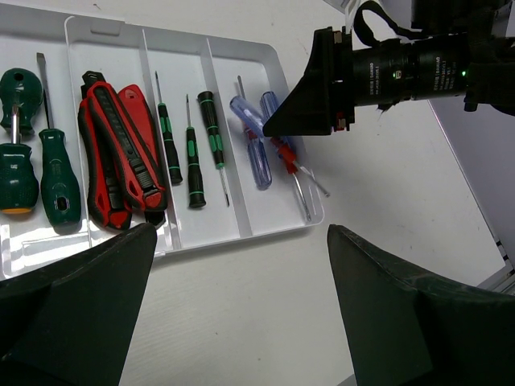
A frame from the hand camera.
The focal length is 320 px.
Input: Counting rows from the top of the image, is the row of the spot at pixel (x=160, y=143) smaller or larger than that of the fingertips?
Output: smaller
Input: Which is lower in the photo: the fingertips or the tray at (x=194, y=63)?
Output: the fingertips
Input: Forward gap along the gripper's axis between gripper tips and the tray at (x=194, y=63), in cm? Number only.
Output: 32.0
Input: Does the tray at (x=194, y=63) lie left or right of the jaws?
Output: left
